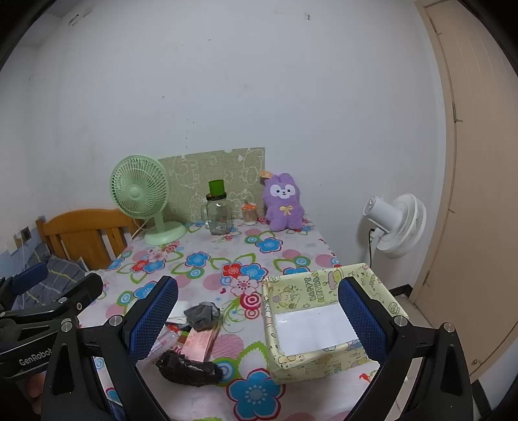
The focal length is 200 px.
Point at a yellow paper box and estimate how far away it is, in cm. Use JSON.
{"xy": [291, 291], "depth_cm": 33.0}
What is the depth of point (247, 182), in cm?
78.8
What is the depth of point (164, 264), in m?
0.545
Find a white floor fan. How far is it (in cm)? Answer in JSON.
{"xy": [398, 223], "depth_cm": 66.4}
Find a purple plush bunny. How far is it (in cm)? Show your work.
Pixel: (283, 202)
Edges: (265, 205), (299, 200)
Apparent size = sqrt((299 - 265)**2 + (205 - 200)**2) = 34 px
True size ~ 12.7 cm
Depth = focal length * true size / apparent size = 200 * 12.7 / 34 = 74.7 cm
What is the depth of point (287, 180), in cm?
74.8
